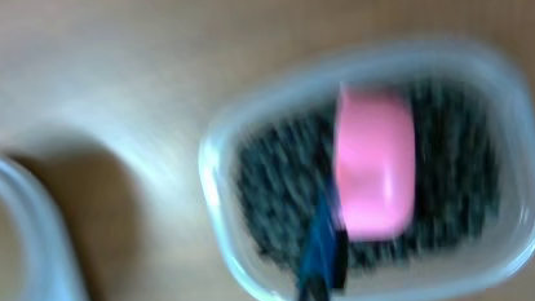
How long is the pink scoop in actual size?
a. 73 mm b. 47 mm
a.

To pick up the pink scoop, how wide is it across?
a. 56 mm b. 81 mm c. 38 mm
c.

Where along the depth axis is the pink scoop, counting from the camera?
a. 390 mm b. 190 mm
b.

